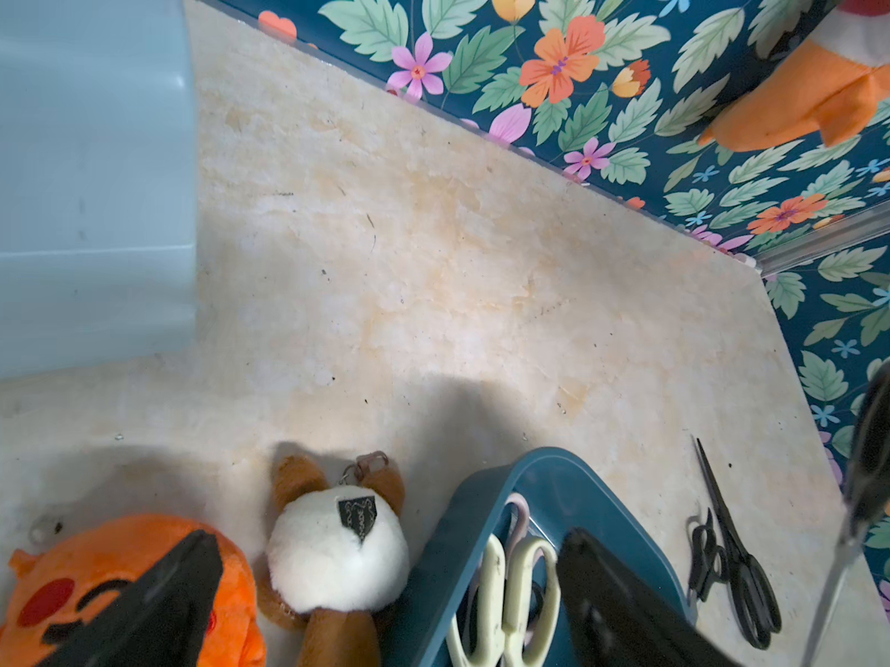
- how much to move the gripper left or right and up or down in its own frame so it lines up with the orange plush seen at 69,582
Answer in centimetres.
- Aligning the claw with the orange plush seen at 69,582 in the gripper's own frame takes 11.0 centimetres left and 3.8 centimetres down.
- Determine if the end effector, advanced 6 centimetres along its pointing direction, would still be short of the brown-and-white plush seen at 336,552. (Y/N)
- N
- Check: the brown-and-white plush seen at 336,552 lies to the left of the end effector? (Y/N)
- Y
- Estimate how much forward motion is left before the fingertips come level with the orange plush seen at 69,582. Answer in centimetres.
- About 1.5 centimetres.
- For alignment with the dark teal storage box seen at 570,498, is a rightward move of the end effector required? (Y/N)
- Y
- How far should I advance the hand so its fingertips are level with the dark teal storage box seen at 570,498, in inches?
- 4.3 inches in the pointing direction.
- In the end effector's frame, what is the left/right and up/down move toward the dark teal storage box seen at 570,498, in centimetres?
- Move the gripper 11.4 centimetres right and 11.0 centimetres down.
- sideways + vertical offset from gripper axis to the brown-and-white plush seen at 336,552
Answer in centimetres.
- Shift 2.7 centimetres left and 7.3 centimetres down.
